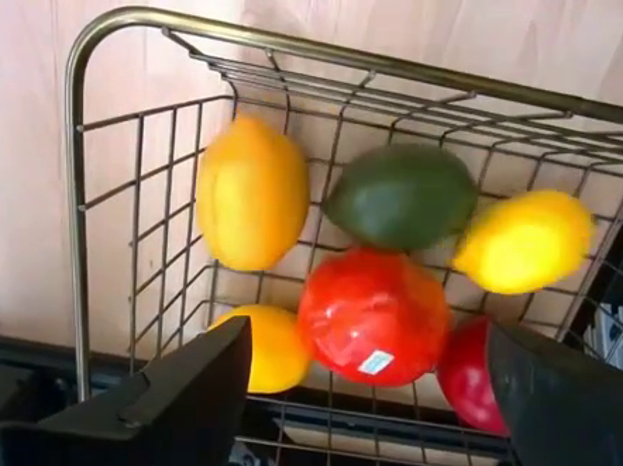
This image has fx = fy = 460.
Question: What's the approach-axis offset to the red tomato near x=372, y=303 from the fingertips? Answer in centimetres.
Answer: 10.6cm

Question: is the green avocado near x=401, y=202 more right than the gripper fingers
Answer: Yes

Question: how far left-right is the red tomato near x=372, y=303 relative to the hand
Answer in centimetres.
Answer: Right by 1.9cm

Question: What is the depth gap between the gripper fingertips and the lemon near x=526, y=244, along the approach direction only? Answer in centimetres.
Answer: 11.3cm

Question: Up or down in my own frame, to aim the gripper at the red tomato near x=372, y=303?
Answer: Down

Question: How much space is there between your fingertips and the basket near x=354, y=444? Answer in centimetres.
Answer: 23.6cm

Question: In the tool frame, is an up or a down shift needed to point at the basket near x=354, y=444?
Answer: Down

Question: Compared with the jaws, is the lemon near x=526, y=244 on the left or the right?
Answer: Right

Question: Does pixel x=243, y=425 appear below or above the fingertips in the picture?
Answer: Below

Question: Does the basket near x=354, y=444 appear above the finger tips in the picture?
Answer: No

